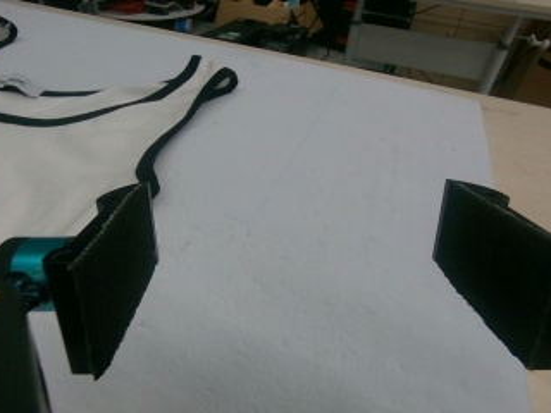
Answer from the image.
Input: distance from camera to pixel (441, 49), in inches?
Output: Close to 61.0 in.
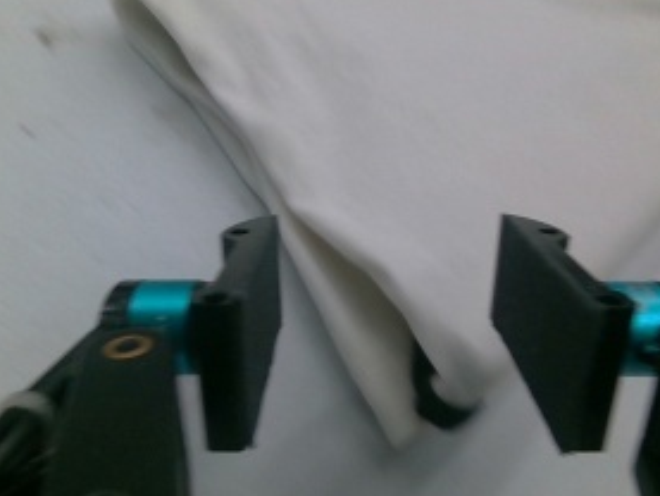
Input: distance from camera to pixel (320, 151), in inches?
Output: Close to 6.4 in.
